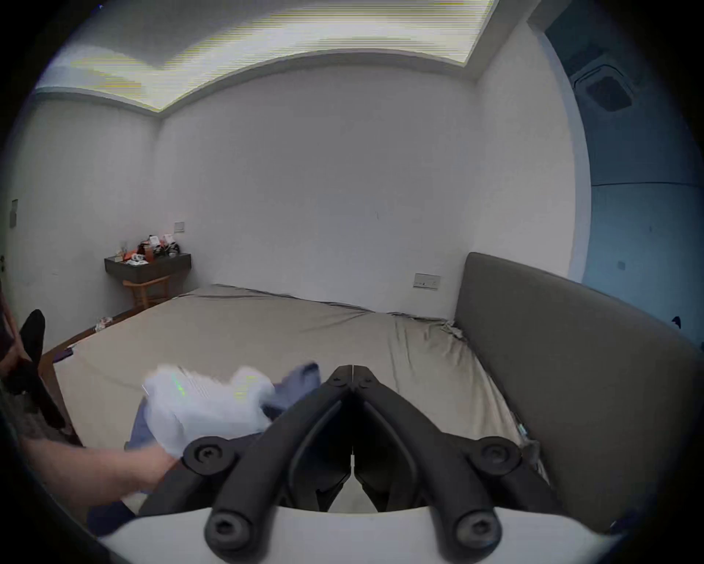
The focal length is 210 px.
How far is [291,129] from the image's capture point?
47.45 inches

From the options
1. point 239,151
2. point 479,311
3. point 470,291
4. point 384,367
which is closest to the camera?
point 384,367

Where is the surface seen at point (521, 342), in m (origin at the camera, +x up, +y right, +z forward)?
(-0.225, 0.639, 0.597)

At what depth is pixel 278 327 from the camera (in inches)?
41.33

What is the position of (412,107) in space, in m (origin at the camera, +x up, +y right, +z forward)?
(1.211, 0.422, 1.072)

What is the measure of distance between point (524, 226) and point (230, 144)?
6.733 feet

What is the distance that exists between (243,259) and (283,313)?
24.68 inches

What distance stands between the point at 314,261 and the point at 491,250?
114.4 centimetres

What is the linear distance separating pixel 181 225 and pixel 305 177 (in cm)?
132.1

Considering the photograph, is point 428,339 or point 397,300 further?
point 397,300

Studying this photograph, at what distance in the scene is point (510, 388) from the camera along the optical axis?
58.3 centimetres

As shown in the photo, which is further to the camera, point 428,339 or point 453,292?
point 453,292

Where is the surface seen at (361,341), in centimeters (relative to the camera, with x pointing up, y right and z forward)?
(-29.6, 5.0, 101.7)

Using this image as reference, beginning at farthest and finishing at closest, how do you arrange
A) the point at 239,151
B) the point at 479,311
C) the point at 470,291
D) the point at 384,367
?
the point at 239,151 > the point at 470,291 > the point at 479,311 > the point at 384,367

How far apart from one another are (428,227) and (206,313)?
1.493 m

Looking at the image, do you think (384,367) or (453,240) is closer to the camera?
(384,367)

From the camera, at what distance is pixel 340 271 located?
1.416 meters

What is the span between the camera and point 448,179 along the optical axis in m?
1.175

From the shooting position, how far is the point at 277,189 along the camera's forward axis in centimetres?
132.8

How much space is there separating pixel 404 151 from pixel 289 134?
816 millimetres

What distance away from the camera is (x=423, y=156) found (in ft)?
3.805

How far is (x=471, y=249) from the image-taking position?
125.8cm

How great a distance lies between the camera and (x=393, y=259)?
4.436 ft
